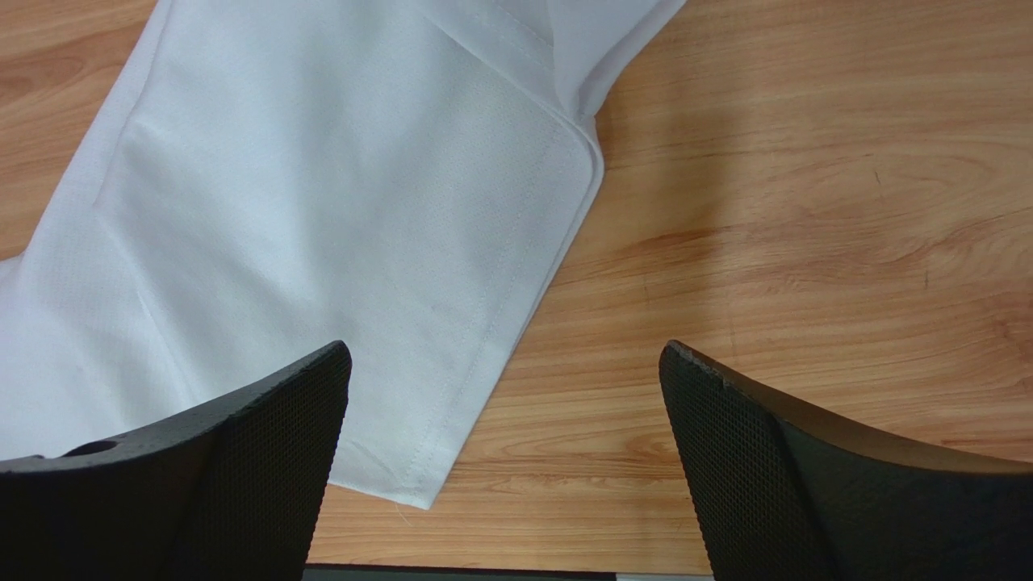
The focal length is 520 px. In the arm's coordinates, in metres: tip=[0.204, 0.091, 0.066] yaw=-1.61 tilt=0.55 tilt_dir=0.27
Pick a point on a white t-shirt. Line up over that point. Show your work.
White t-shirt: at (303, 218)
Where the gripper would land: (536, 282)
Offset right in the picture ≈ -0.094 m
Offset up in the picture ≈ 0.022 m
Picture right, in the arm's axes = (cos(yaw), sin(yaw)) = (cos(-1.61), sin(-1.61)) = (-0.039, -0.999)
Picture up, in the arm's axes = (-sin(yaw), cos(yaw)) = (0.999, -0.039)
Move = offset right × picture right + offset up × picture up = -0.094 × (-0.039, -0.999) + 0.022 × (0.999, -0.039) = (0.026, 0.093) m
New position = tip + move = (0.204, 0.091) + (0.026, 0.093) = (0.230, 0.184) m
Distance to move = √(0.026² + 0.093²) = 0.097 m
Lined up before moving (within 0.02 m)? 0.097 ≥ 0.02, so no
